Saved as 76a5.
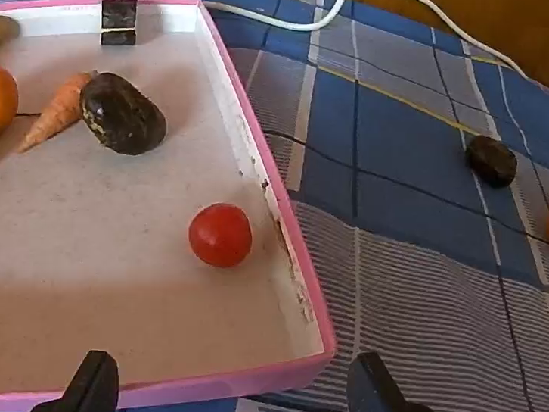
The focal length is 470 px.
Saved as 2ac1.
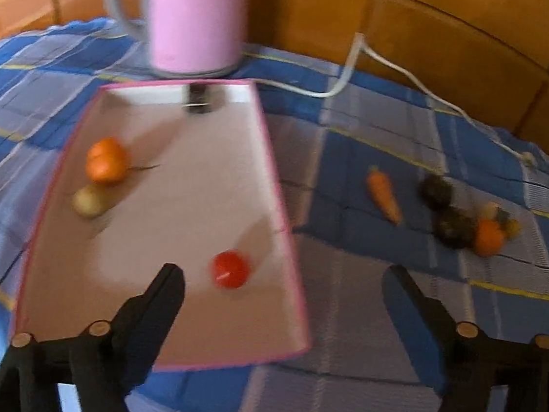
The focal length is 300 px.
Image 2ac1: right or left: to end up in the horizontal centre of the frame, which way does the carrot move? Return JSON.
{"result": "left"}

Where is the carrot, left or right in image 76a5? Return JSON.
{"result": "left"}

